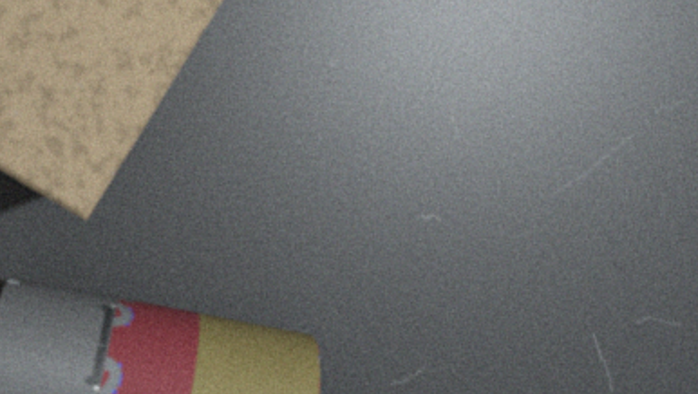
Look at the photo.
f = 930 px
(1) Depth of the battery located at 147,393 from the viewer? Use millimeters. Just the number.
Solution: 162
(2) Depth of the spot at pixel 20,178 from the viewer? Use millimeters. Just the number.
Solution: 120
(3) Depth of the spot at pixel 673,362 from the viewer? Use millimeters. Just the number.
Solution: 219
(4) Depth of the spot at pixel 673,161 from the viewer? Use millimeters. Just the number.
Solution: 213
(5) Depth of the spot at pixel 405,47 from the viewer? Use millimeters. Just the number.
Solution: 197
(6) Depth of the spot at pixel 483,277 from the viewer? Use millimeters. Just the number.
Solution: 207
(7) What's the distance between the battery located at 147,393 and the spot at pixel 673,362? Use millimeters. Just the number.
Solution: 121
(8) How far into the scene is the spot at pixel 38,250, counting from the camera? Use millimeters. Just the number.
Solution: 186
